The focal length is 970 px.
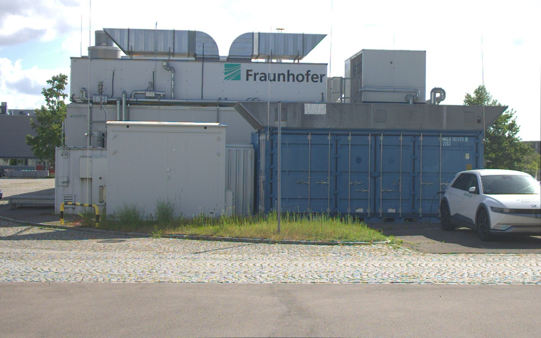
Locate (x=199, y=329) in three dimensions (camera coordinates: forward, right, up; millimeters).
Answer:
(9135, -657, -1543)

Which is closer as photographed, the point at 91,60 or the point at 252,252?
the point at 252,252

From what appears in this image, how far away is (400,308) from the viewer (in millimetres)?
10907

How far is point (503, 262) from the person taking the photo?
17424 millimetres

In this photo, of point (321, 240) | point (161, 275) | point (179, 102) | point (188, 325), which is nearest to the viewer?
point (188, 325)

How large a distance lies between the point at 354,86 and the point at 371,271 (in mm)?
17055

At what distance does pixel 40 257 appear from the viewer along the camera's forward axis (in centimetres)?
1706

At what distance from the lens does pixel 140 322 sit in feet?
30.9

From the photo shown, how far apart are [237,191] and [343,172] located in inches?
119

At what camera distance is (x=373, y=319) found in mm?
9926

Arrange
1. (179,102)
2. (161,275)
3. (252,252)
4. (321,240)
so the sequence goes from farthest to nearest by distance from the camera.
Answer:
1. (179,102)
2. (321,240)
3. (252,252)
4. (161,275)

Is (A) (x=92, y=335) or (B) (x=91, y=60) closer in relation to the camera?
(A) (x=92, y=335)

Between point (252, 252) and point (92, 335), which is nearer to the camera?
point (92, 335)

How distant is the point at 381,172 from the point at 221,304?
16009mm

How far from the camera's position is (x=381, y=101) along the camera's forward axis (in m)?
32.4

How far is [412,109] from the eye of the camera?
26.4 meters

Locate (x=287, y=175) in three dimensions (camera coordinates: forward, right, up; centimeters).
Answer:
(2605, 51, -26)

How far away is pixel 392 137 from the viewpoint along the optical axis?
26333mm

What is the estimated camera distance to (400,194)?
2640 cm

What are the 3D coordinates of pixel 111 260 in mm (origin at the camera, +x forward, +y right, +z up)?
(16570, -2696, -1613)

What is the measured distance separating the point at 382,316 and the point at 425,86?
23.2 meters

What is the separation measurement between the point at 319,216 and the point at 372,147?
7.76 ft

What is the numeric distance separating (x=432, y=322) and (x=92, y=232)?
15037 mm
